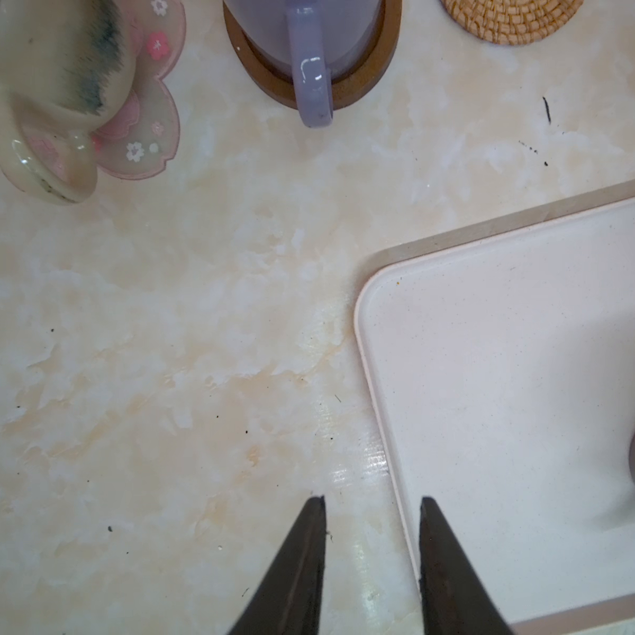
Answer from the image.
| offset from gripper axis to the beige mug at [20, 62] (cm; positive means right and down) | (-14.9, -10.9) |
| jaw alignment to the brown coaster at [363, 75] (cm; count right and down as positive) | (-0.2, -11.1) |
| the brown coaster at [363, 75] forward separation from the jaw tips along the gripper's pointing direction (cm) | 19.7 |
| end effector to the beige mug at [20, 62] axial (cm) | 12.3 |
